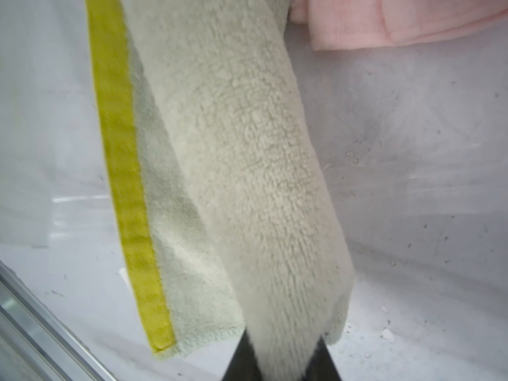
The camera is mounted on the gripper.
How far are the gripper fingertips from the pink towel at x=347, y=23? 139mm
